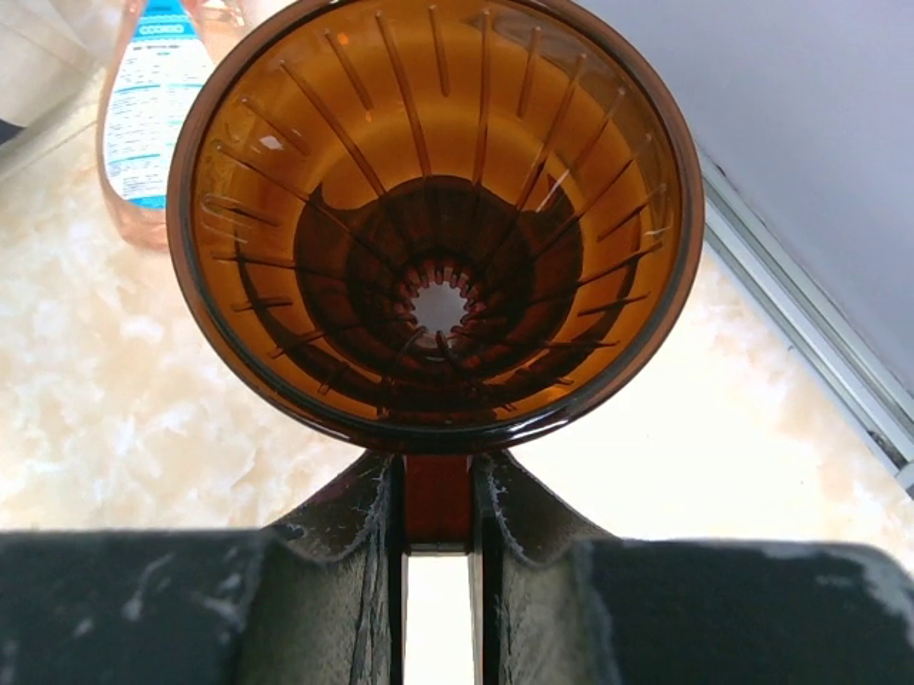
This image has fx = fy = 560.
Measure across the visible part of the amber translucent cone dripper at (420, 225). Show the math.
Actual size ≈ 10.4 cm
Edges: (170, 225), (700, 225)
Size in the image = 700 - 170 = 530 px
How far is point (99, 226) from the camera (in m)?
0.34
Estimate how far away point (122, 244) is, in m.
0.33
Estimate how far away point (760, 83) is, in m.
0.30
